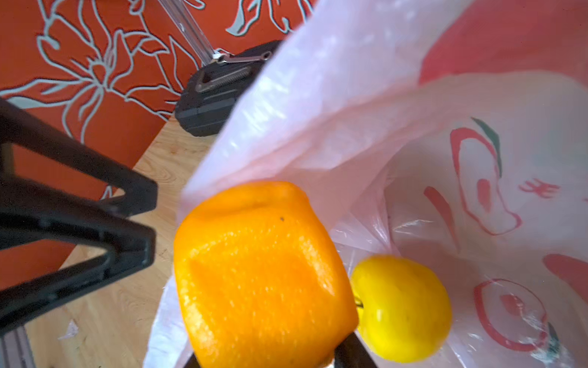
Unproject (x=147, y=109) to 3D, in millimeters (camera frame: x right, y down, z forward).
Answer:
(-383, -180, 635)

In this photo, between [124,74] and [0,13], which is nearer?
[0,13]

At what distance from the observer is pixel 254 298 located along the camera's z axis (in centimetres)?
6.9

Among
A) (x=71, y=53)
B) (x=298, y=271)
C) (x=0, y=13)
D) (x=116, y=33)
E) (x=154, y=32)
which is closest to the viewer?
(x=298, y=271)

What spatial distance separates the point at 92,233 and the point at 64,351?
499 mm

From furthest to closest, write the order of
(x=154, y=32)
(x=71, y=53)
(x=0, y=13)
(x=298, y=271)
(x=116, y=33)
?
(x=154, y=32)
(x=116, y=33)
(x=71, y=53)
(x=0, y=13)
(x=298, y=271)

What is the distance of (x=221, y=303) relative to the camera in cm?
6.8

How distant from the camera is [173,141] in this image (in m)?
0.57

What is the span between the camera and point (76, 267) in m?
0.08

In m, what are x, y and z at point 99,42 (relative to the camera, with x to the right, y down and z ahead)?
(-0.424, -0.287, 0.529)

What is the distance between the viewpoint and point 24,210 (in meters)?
0.07

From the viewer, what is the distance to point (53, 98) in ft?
1.59

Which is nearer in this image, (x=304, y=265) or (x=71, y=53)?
(x=304, y=265)

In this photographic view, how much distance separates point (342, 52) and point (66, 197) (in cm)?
9.1

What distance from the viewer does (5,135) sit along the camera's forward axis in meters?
0.10

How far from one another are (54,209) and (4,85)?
1.976 feet

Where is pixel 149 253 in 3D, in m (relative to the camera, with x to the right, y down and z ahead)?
(-0.055, 0.025, 0.092)

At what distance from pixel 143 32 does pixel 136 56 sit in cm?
5.8

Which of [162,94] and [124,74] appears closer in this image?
[124,74]

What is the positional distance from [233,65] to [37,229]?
46.8cm

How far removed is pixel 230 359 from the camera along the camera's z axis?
0.06 m

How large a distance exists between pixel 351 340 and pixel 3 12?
0.70 metres

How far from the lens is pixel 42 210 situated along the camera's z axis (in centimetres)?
6.9
